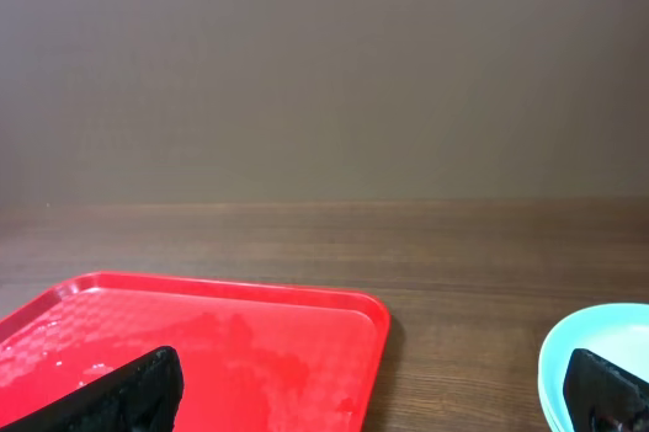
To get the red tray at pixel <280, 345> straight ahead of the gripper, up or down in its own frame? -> In the end effector's frame, pointing straight at the red tray at pixel <280, 345> requires the gripper to move down.
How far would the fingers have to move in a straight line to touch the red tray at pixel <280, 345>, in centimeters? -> The red tray at pixel <280, 345> is 29.6 centimeters away.
